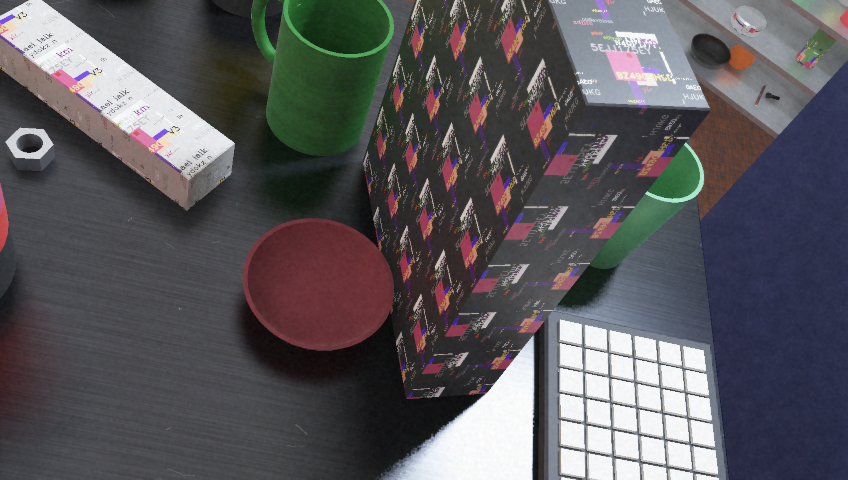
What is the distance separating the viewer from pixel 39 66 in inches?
22.90

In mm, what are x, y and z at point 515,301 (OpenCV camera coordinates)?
(49, 33, 463)

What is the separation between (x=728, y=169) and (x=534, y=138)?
6.394 feet

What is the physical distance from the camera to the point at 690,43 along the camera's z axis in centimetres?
239.9

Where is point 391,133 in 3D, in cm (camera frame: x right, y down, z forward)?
(-2.2, -7.2, 58.2)

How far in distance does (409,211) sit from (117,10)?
0.313 metres

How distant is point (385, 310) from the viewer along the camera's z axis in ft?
1.832

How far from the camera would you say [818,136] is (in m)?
0.810

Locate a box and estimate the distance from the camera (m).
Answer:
(514, 167), 0.392 m

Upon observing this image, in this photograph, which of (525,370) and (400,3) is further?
(400,3)

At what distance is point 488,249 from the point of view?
0.422 meters

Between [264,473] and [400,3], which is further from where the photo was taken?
[400,3]

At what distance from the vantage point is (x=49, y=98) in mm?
602

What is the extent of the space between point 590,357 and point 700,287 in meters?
0.140

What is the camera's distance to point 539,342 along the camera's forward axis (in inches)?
23.85

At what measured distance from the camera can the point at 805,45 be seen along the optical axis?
7.151ft

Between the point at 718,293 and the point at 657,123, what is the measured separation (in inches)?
24.70

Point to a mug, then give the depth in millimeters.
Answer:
(318, 79), 583 millimeters

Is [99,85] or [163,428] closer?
[163,428]
